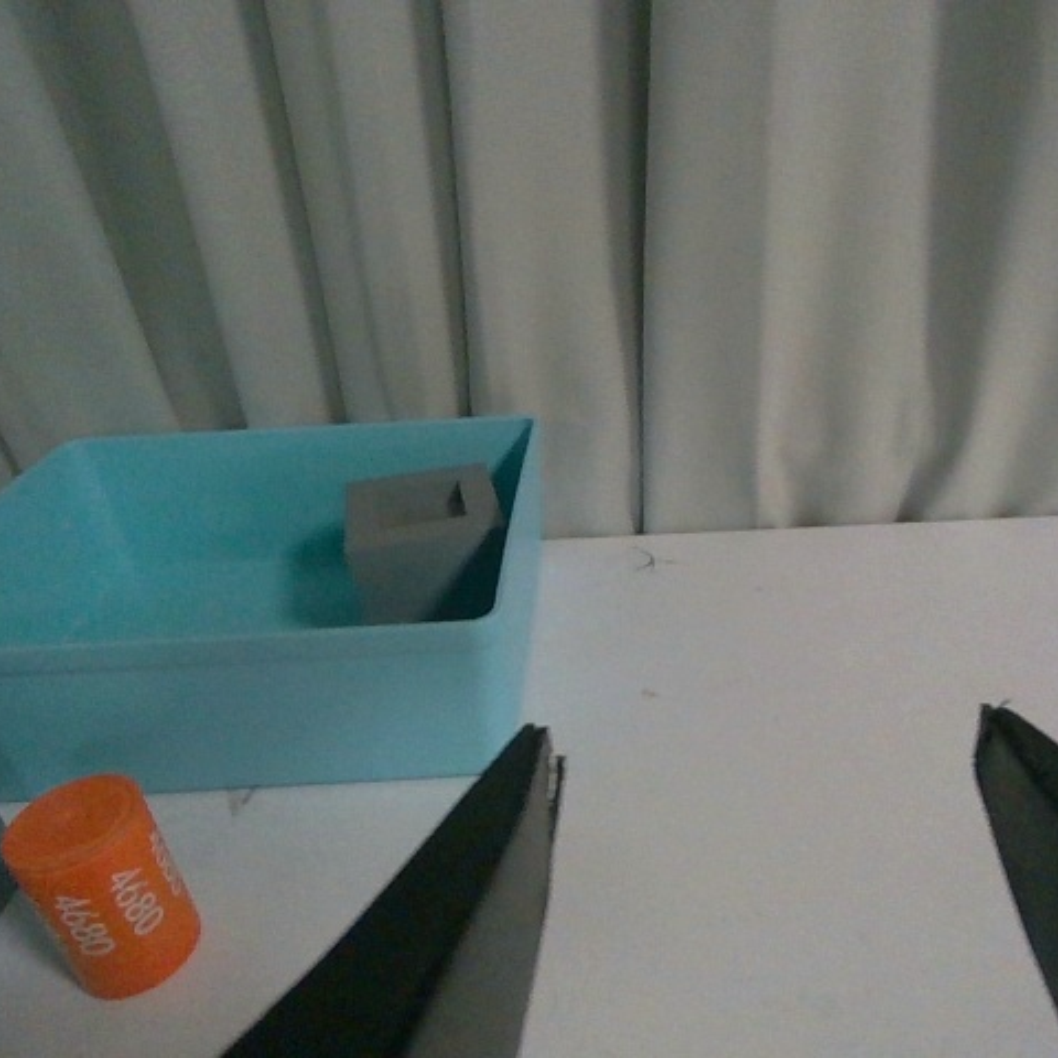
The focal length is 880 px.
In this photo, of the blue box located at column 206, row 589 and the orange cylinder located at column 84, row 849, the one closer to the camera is the orange cylinder.
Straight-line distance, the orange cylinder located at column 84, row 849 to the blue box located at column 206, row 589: 318 millimetres.
